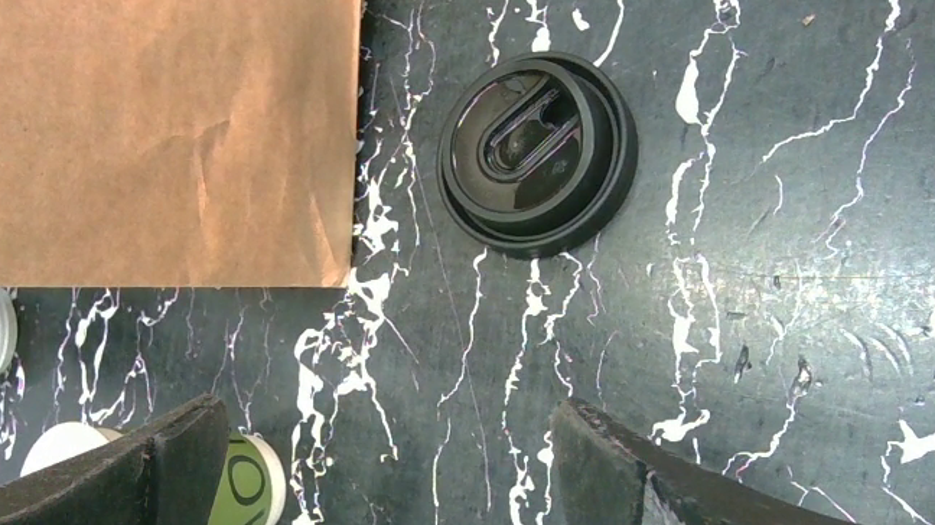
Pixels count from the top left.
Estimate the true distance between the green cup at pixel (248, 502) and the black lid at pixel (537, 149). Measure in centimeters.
22.9 cm.
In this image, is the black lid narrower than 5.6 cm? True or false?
False.
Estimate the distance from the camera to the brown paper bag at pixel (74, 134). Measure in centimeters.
20.6 cm.
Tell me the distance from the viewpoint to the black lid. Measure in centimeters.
26.2 cm.
